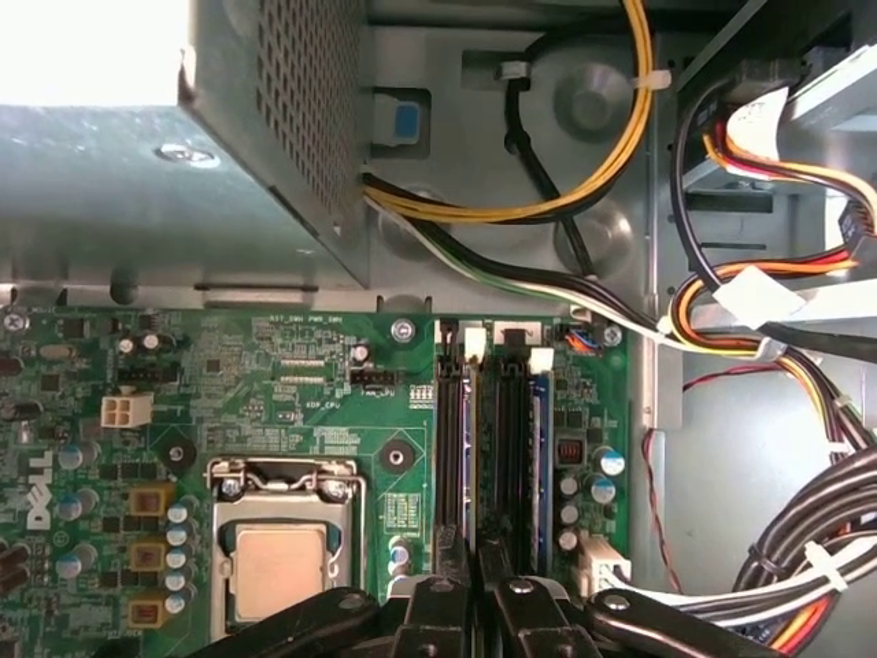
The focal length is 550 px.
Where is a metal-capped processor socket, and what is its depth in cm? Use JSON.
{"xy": [278, 558], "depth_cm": 17.9}
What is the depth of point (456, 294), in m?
0.195
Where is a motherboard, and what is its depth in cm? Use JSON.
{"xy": [211, 466], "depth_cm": 18.2}
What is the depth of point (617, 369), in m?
0.190
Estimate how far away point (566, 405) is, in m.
0.188
